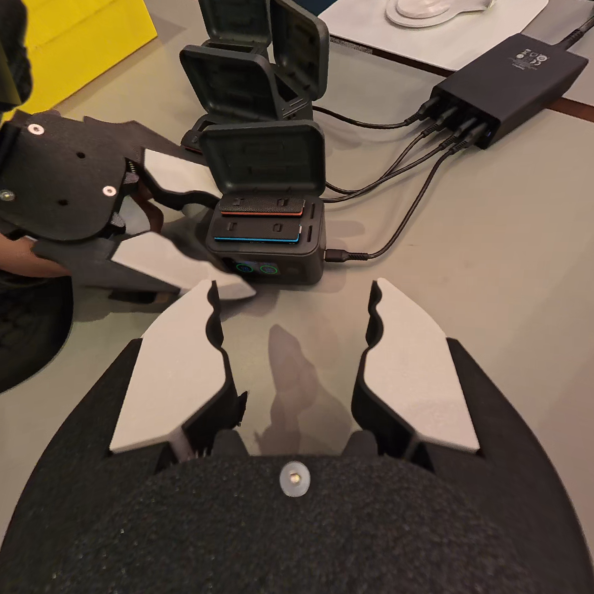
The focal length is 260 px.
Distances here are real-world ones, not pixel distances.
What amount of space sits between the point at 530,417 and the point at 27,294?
37.2cm

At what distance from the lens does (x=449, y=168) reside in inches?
8.87

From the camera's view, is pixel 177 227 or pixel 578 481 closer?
pixel 578 481

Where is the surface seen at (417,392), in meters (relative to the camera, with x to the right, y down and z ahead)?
(0.032, 0.026, 0.070)

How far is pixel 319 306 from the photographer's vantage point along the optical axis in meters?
0.20

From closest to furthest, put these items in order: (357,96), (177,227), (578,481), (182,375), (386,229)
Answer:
(182,375)
(578,481)
(386,229)
(177,227)
(357,96)

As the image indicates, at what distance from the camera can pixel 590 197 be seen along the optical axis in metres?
0.20

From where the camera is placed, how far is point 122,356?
3.18 inches

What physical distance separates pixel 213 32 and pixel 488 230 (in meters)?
0.33

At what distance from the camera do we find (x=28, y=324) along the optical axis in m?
0.20

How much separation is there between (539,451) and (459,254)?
0.17 meters

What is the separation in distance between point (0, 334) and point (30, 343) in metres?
0.03

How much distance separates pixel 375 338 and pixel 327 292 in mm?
101

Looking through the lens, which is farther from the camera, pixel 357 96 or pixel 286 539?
pixel 357 96

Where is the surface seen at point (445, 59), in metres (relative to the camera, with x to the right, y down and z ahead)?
(0.156, -0.250, 0.273)

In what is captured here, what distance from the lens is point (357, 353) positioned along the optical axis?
0.18 metres

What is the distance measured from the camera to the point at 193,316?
0.322 ft

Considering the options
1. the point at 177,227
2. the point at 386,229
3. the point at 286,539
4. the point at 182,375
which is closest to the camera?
the point at 286,539

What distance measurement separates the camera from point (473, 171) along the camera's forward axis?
221 millimetres

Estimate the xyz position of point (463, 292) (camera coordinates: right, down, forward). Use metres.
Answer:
(0.117, -0.004, 0.184)

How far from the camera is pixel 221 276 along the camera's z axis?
7.04 inches

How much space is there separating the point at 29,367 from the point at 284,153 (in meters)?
0.25

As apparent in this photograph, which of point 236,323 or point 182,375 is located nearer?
point 182,375
